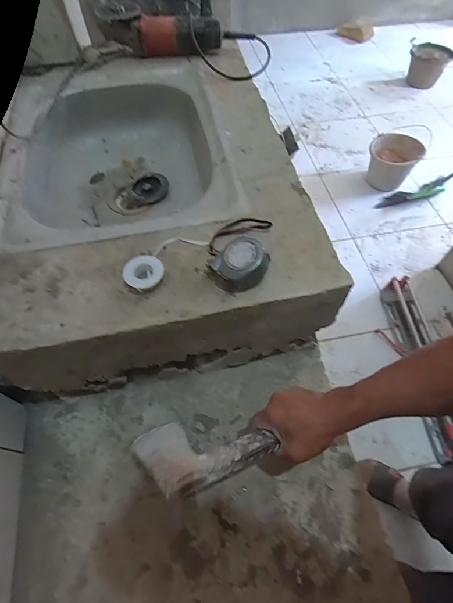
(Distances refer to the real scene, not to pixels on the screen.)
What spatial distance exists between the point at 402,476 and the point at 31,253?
1199 millimetres

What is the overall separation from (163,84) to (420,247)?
1457 millimetres

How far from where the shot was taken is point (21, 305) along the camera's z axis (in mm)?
422

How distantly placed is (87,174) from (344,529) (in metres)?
0.850

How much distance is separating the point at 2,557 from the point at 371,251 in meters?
1.668

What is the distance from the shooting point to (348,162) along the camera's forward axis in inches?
80.35

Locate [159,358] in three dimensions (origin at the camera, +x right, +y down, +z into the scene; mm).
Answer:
(-96, 82, 477)

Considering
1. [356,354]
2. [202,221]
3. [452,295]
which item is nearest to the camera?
[202,221]

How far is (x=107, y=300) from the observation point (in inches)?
16.79

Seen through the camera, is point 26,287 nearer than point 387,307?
Yes

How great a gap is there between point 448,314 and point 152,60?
1452mm

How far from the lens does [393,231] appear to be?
171.7cm

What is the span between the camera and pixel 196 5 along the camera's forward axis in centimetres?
175.5

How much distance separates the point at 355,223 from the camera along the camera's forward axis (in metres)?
1.719

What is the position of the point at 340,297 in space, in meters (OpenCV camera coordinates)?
(0.153, -0.006, 0.443)

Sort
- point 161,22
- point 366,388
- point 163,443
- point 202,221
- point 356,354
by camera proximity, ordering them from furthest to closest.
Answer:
1. point 356,354
2. point 161,22
3. point 202,221
4. point 163,443
5. point 366,388

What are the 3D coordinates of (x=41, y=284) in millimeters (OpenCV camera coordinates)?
(-245, -23, 440)

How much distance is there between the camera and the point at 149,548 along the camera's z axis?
0.440 m

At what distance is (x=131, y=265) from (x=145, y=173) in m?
0.416

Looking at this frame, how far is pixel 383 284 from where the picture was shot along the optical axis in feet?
5.039

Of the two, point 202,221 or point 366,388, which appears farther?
point 202,221

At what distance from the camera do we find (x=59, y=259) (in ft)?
1.516
